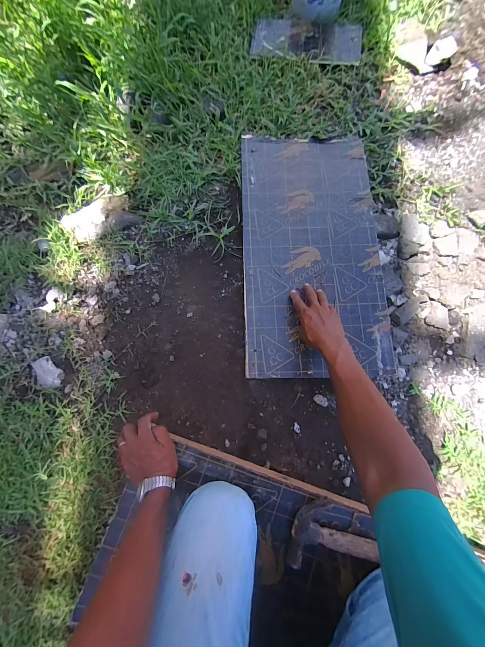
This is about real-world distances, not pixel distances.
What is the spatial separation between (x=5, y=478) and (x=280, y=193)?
94.8 cm

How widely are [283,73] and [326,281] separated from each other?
757 millimetres

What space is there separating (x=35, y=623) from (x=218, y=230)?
0.95m

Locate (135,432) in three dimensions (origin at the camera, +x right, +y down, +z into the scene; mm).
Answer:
(-212, 218, 528)

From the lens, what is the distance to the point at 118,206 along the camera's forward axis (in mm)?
730

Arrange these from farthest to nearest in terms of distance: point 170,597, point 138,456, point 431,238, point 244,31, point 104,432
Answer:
point 244,31
point 431,238
point 104,432
point 138,456
point 170,597

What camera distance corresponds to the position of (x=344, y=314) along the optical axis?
682 millimetres

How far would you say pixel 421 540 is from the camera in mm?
247

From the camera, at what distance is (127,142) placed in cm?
78.5

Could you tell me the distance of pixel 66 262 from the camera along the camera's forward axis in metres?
0.66

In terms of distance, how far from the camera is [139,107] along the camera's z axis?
0.77m

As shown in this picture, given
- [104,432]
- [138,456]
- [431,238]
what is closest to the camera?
[138,456]

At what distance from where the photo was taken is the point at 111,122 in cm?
79.9

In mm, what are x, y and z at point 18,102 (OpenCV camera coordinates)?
(-666, -657, 788)

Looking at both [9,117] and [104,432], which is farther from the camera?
[9,117]

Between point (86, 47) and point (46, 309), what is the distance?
0.75 m

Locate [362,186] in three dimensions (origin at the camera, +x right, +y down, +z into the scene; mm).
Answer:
(347, -399, 770)

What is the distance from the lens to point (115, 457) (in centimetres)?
59.2

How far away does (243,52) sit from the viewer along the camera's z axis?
907 mm

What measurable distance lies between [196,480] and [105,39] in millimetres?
1235

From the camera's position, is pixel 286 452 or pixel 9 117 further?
pixel 9 117

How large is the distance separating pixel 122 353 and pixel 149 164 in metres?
0.54

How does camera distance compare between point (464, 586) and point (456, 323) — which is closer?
point (464, 586)
